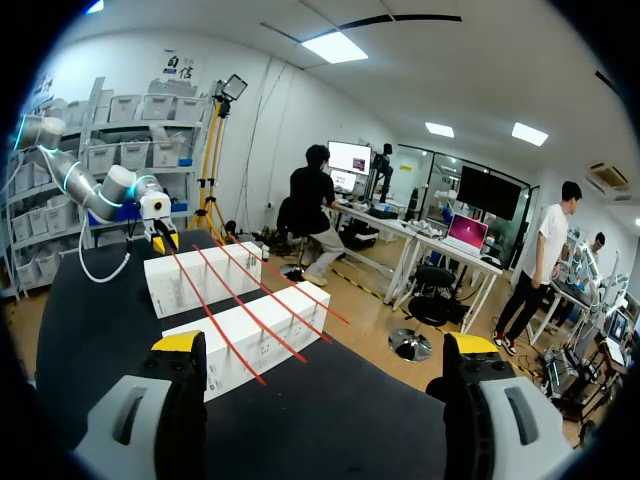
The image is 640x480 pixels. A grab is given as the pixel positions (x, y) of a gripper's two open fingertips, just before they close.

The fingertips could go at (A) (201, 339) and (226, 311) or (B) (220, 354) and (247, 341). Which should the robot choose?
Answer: A

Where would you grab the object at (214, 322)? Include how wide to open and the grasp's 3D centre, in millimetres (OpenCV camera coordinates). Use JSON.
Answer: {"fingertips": [[206, 329], [225, 322]], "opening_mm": 30, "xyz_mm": [-144, 107, 237]}

